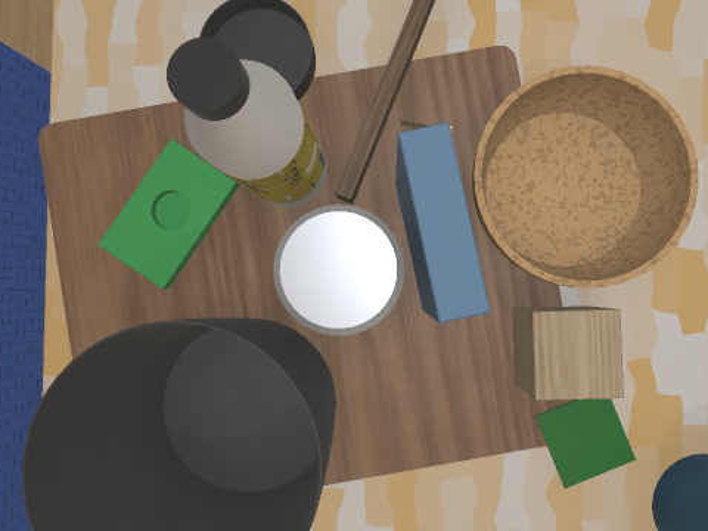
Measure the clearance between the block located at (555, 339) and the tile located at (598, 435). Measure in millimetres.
7 millimetres
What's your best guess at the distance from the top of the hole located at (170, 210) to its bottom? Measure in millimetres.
7 millimetres
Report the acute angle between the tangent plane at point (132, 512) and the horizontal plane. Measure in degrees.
87 degrees
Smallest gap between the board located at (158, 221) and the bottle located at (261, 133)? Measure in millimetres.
8 millimetres
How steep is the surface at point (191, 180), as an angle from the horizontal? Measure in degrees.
0 degrees
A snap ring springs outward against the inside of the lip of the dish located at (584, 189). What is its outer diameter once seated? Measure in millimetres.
133 millimetres
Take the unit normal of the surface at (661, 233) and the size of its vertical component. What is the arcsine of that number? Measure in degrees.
7 degrees
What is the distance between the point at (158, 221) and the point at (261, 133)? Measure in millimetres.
175 millimetres
